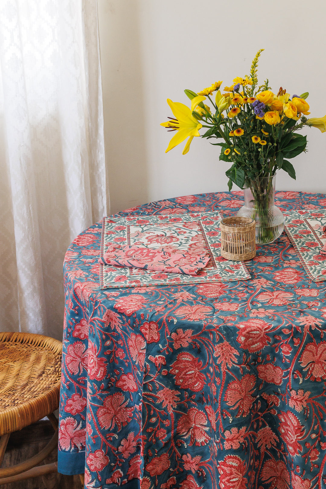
Q: Does a 0.2 meters opening suffice to grasp the woven rattan candle holder at pixel (238, 238) across its width? True or false?
A: true
Q: I need the length of the yellow lily at pixel (183, 123).
A: 0.17 meters
Q: Hey, how wide's the glass vase at pixel (262, 209)?
A: 0.12 meters
Q: What's the physical length of the floral placemat at pixel (170, 236)?
A: 0.45 meters
Q: Please report the distance between the lens and the yellow lily at pixel (183, 123).
A: 1.84 meters
Q: Ignoring perspective, which is bigger, the glass vase at pixel (262, 209) or the folded napkin at pixel (155, 258)?
A: the folded napkin
